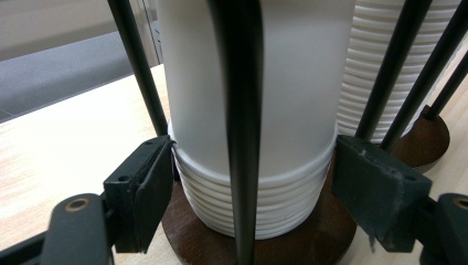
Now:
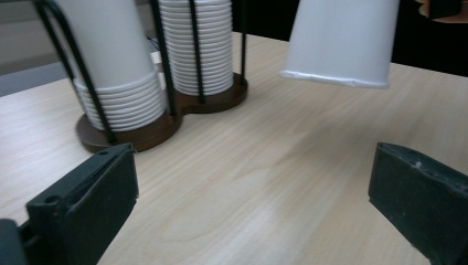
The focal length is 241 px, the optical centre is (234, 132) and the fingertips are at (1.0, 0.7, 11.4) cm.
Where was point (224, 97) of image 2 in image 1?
[417, 151]
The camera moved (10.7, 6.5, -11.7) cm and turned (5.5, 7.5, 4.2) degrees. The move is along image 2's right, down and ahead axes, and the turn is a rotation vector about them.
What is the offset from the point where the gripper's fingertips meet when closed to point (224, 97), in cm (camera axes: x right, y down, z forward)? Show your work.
Same point in image 1: (417, 151)
Lens distortion: small
Without the rotation = (417, 151) rotated by (-5.5, -7.5, -4.2) degrees = (375, 161)
Shift in x = 375 - 224 = 151 px
Pixels from centre = 375 - 234 = 141 px
Depth = (focal length * move right - pixels from centre * move ahead) / shift = (241 * 10.7 - 141 * (-11.7)) / 151 = (2578.7 - (-1649.7)) / 151 = 4228.4 / 151 = 28.0 cm
Right of the camera = (x - centre x) * depth / focal length = (224 - 234) * 28.0 / 241 = -1.2 cm
Down from the camera = (y - centre y) * depth / focal length = (97 - 132) * 28.0 / 241 = -4.1 cm
From the fingertips = (right, down, depth) - fingertips = (-1.2, -4.1, 28.0) - (1.0, 0.7, 11.4) = (-2.2, -4.8, 16.6) cm
Between the fingers? no
